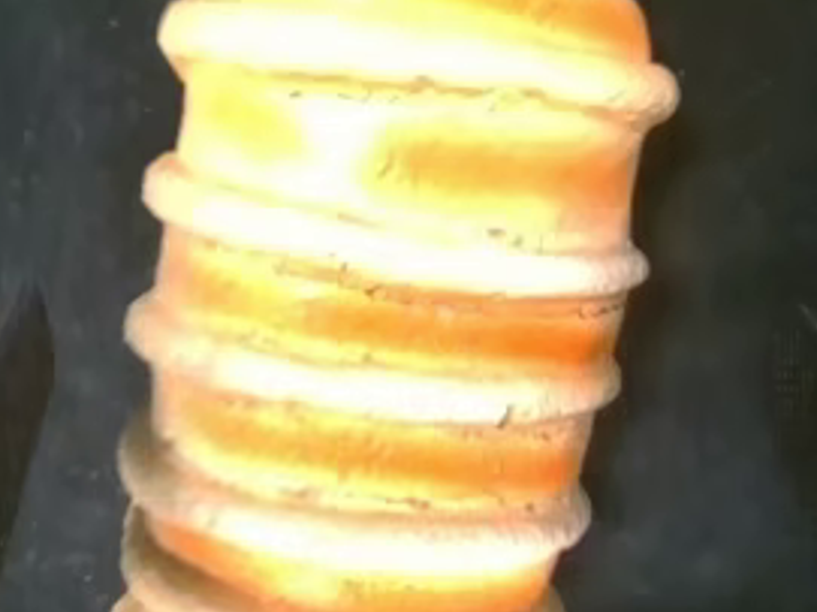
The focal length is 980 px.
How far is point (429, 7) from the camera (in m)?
0.10
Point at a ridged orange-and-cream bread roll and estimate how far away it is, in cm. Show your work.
Pixel: (375, 324)
Edges: (153, 365), (593, 415)
Apparent span = sqrt((593 - 153)**2 + (415 - 365)**2) = 443 px
Actual span ~ 5.4 cm
Depth = focal length * actual span / apparent span = 980 * 5.4 / 443 = 11.9 cm
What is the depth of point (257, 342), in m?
0.11
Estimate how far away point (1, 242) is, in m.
0.14
